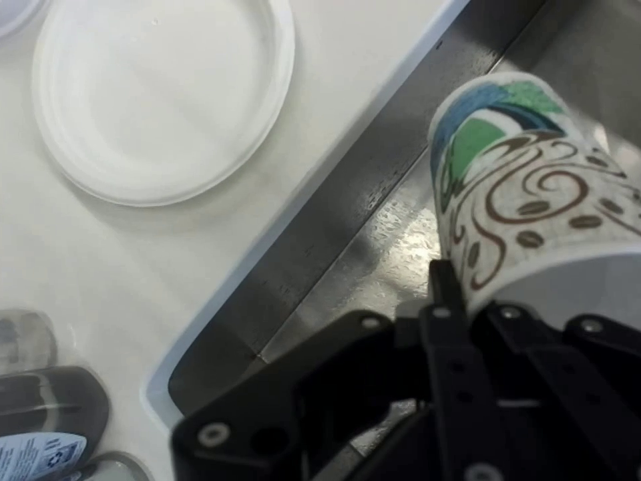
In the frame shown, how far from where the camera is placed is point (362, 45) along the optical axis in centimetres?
24.6

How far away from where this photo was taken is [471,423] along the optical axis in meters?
0.079

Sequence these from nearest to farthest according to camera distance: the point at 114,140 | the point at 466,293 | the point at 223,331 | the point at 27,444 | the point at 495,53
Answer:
the point at 466,293 < the point at 27,444 < the point at 114,140 < the point at 223,331 < the point at 495,53

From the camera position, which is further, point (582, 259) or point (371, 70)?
point (371, 70)

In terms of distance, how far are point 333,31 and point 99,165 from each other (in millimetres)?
142

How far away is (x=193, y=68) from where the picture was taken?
0.270 meters

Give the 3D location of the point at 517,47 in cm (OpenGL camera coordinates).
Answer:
(16.2, 15.9, -39.3)

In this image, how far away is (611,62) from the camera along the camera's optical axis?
0.377m

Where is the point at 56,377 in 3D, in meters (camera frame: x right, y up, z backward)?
(-0.124, -0.065, -0.242)

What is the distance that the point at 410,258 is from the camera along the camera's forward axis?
39.3cm

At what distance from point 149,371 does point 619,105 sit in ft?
1.258

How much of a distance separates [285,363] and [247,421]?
0.019 metres

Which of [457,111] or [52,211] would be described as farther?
[52,211]

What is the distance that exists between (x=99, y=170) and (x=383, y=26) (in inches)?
6.51

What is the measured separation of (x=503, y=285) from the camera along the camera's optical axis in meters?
0.123

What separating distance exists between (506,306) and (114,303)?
8.31 inches

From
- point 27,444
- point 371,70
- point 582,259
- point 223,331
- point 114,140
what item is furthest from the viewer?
point 223,331

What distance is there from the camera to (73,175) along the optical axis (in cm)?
26.8

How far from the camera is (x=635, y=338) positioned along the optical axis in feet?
0.365

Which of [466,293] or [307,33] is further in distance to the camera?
[307,33]

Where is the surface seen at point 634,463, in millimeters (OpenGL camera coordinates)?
(46, -33, -68)

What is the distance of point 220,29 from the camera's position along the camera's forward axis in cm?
26.8

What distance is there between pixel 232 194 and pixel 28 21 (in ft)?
0.550
